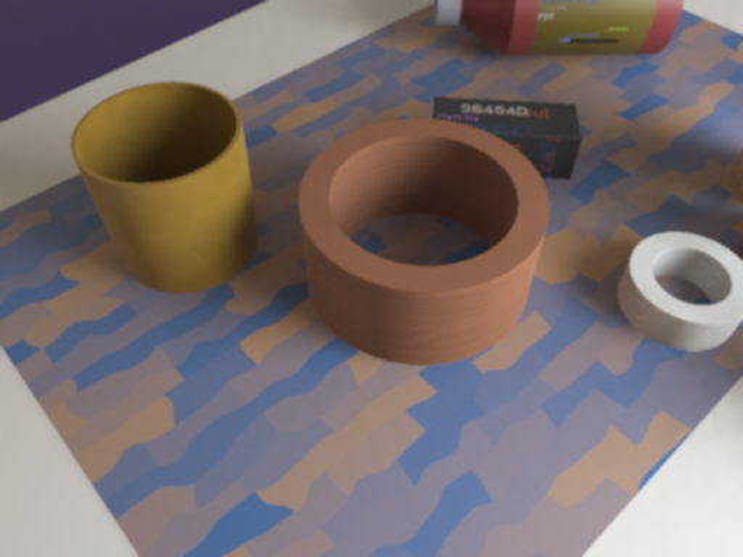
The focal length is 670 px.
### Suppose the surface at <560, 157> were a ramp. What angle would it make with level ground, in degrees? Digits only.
90

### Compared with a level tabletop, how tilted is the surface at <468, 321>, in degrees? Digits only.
90

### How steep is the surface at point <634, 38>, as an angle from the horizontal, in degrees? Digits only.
74

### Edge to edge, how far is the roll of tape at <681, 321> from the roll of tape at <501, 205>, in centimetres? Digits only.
3.9

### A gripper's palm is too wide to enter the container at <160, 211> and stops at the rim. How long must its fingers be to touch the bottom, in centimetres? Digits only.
6.1

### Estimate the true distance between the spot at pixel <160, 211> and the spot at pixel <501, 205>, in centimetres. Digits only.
14.2

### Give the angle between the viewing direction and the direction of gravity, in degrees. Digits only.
40

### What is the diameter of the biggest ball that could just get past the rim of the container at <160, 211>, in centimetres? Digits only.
6.3

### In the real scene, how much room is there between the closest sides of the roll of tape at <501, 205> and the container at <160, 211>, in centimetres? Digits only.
2.5

